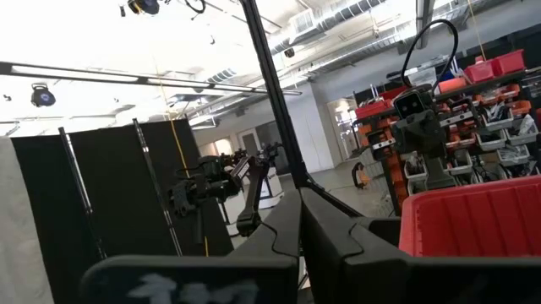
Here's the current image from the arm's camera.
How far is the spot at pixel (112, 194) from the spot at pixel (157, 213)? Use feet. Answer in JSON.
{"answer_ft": 1.3}

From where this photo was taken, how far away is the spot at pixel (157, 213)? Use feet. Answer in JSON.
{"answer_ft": 7.6}

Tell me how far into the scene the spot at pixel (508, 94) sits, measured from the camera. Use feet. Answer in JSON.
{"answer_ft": 5.8}

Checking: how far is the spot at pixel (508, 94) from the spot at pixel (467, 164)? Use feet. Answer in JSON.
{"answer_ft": 1.7}

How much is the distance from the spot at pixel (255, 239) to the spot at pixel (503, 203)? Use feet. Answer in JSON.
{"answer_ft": 1.7}

